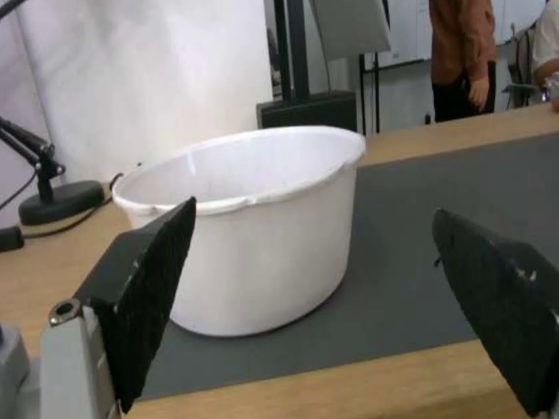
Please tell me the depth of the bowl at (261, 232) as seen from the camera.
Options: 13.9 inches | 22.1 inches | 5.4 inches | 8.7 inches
8.7 inches
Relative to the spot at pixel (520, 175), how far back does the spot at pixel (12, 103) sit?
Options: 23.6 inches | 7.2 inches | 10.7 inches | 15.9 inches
10.7 inches
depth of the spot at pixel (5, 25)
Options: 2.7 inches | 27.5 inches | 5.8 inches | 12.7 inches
27.5 inches
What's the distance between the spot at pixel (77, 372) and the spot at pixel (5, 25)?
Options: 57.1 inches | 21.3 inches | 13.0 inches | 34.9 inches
34.9 inches
